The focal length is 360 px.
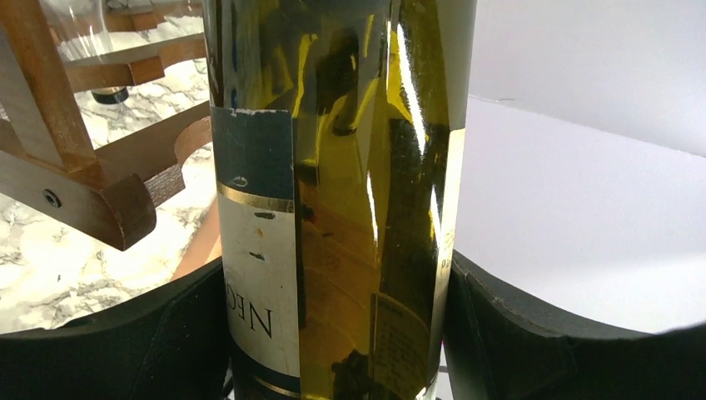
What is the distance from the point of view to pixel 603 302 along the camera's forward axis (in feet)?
2.529

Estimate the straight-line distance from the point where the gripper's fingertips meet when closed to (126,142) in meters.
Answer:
0.108

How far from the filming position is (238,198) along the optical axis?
8.4 centimetres

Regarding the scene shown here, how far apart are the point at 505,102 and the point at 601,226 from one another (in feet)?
1.215

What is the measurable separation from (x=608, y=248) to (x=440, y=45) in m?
0.911

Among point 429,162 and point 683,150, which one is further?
point 683,150

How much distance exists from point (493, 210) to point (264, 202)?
864 mm

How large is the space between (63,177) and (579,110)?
960 millimetres

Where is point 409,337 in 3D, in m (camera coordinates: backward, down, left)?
(-0.096, 0.036, -0.014)

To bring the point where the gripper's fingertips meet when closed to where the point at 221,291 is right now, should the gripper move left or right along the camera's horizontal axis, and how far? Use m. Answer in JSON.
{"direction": "left", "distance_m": 0.033}

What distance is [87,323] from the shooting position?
6.9 cm

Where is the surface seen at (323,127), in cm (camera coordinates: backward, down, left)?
(-7.5, -1.6, 0.7)

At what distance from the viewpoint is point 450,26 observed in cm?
7.5

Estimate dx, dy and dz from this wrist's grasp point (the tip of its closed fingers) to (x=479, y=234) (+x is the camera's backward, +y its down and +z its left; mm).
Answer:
(-715, 54, -304)

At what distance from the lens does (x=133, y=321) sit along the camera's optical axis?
2.75 inches

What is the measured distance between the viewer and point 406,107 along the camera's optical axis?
0.251ft

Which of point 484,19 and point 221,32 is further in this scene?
point 484,19

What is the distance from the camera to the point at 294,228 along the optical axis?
0.267 feet

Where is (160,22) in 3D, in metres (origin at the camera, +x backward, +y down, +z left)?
(-0.379, -0.194, 0.209)

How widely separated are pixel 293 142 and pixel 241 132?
0.041ft

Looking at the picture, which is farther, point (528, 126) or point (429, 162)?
point (528, 126)

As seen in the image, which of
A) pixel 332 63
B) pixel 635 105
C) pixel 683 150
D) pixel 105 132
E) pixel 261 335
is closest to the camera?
pixel 332 63

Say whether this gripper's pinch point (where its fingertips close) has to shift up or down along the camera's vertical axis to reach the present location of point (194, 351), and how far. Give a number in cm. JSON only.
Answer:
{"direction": "down", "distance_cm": 1.8}

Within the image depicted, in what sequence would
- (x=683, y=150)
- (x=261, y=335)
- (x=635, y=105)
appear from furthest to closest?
(x=683, y=150)
(x=635, y=105)
(x=261, y=335)

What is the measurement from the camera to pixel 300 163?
77mm

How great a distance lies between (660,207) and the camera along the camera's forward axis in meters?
0.787

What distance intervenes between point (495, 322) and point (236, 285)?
0.064 m
